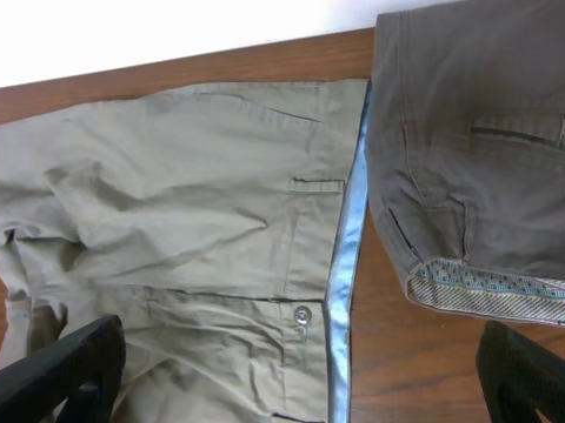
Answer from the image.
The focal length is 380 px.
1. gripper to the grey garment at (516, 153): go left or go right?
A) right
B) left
A
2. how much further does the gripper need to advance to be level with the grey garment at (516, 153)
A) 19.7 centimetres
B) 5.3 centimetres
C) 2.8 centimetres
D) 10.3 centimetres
A
